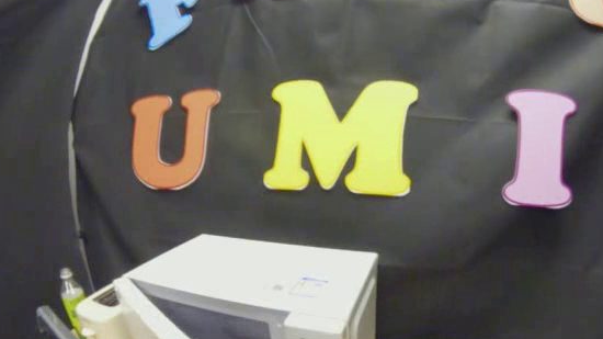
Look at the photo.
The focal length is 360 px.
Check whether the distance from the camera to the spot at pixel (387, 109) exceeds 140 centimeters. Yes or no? No.
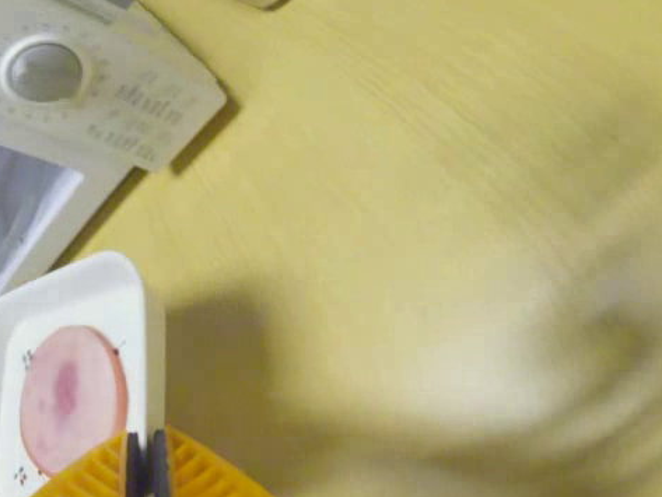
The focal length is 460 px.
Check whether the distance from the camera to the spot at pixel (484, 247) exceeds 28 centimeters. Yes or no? No.
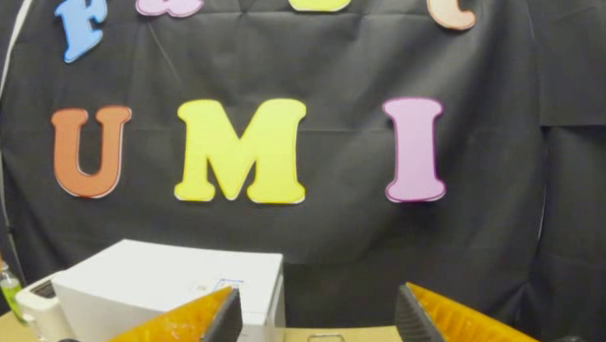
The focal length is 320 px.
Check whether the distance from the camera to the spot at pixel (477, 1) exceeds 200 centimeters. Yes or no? No.
